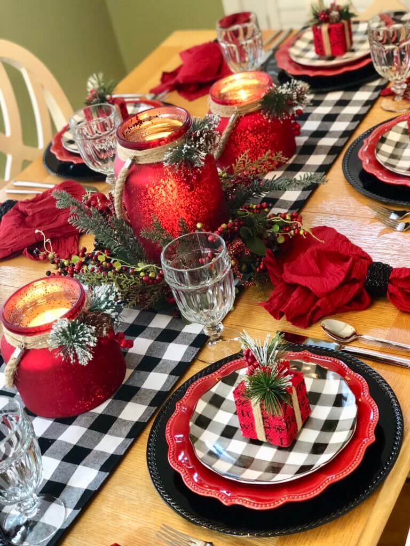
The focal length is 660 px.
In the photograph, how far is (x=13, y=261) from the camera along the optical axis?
1.22m

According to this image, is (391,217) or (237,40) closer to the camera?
(391,217)

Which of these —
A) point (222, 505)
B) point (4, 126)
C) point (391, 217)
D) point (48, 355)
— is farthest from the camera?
point (4, 126)

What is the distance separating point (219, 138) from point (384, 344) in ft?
1.27

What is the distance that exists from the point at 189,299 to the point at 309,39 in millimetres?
1016

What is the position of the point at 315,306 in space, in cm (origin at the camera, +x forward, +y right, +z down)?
(88, 15, 5)

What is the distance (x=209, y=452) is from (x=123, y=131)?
1.63ft

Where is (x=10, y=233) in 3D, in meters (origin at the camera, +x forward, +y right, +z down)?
(1.21, -0.36, -0.07)

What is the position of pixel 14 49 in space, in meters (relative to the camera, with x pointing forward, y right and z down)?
(1.77, -0.51, -0.60)

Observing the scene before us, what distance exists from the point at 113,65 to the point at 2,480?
305cm

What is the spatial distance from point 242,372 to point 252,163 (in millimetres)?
379

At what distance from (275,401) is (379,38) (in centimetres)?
86

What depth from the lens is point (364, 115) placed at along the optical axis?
1.34m

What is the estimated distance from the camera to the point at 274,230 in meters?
0.96

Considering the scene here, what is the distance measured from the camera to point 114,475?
2.47ft

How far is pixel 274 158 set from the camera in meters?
1.12

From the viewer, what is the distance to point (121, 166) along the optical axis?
967 mm

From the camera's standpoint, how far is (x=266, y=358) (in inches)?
28.2

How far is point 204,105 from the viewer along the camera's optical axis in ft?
5.09

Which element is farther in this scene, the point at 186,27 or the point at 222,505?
the point at 186,27

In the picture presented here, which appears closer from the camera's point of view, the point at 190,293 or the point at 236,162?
the point at 190,293

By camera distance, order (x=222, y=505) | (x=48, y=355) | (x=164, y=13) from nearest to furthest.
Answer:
(x=222, y=505) < (x=48, y=355) < (x=164, y=13)

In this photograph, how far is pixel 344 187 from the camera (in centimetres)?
115
